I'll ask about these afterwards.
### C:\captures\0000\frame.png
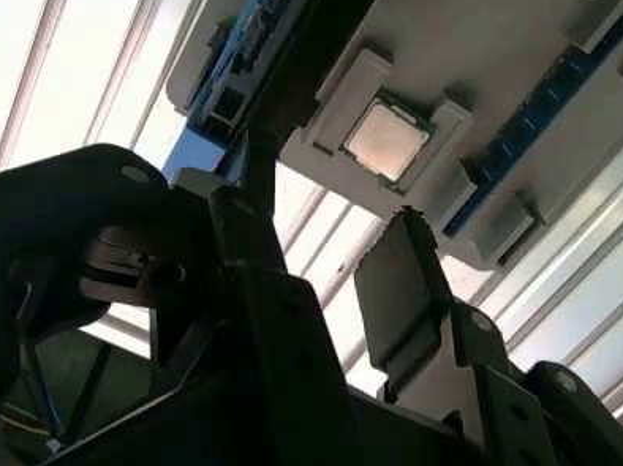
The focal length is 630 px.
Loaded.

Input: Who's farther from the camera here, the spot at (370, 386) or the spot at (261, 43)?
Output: The farther one is the spot at (370, 386).
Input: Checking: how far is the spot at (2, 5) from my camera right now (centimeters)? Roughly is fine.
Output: Roughly 29 centimetres.
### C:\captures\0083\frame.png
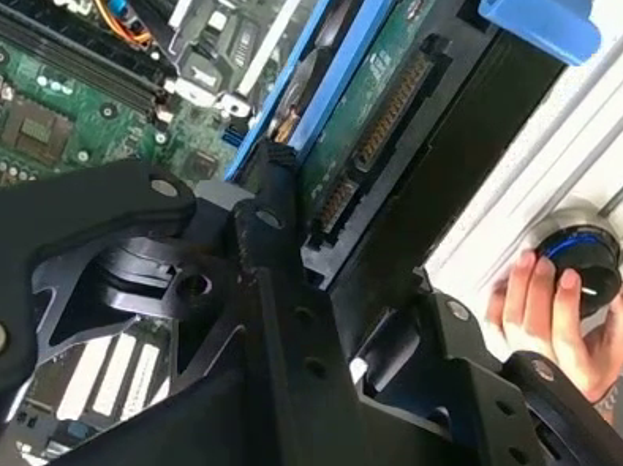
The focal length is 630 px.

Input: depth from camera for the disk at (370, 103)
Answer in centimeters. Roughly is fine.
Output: That's 12 centimetres.
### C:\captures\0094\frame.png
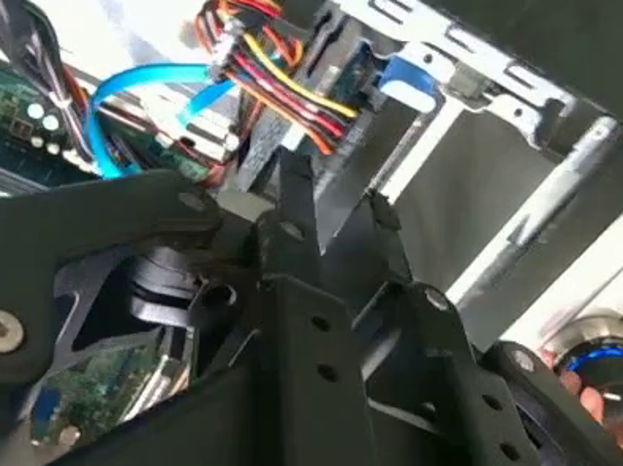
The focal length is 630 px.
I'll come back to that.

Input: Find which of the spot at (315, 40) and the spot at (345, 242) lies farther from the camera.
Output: The spot at (315, 40), it's more distant.
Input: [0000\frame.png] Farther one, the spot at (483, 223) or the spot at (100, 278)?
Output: The spot at (483, 223), it's more distant.
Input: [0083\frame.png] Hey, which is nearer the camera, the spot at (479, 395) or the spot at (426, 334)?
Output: Should be the spot at (479, 395).
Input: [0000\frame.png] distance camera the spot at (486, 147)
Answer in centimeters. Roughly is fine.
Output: Its depth is about 32 centimetres.
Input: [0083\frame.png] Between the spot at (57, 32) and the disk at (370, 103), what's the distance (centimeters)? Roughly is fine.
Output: I'd say 31 centimetres.
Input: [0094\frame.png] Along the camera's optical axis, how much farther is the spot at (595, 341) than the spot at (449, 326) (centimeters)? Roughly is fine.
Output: Around 34 centimetres deeper.
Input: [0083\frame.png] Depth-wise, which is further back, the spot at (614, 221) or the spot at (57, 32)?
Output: My answer is the spot at (614, 221).
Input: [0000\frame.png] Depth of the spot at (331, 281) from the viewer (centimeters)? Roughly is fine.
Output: Around 38 centimetres.
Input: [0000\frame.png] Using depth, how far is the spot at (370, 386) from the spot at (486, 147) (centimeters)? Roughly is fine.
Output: They're about 18 centimetres apart.
